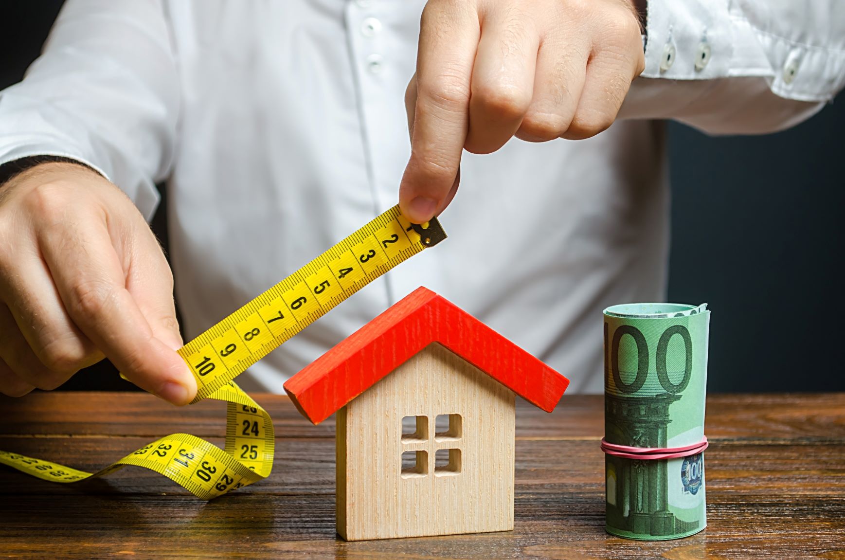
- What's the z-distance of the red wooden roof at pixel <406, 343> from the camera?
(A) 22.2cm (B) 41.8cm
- B
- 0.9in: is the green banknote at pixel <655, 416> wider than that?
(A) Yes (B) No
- A
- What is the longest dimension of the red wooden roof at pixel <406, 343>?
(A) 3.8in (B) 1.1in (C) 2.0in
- A
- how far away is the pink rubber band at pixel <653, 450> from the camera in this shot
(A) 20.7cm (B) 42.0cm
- B
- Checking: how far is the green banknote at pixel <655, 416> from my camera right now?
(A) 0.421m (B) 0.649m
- A
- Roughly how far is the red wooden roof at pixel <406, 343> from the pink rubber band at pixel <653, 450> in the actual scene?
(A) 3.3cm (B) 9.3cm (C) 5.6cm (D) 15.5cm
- B
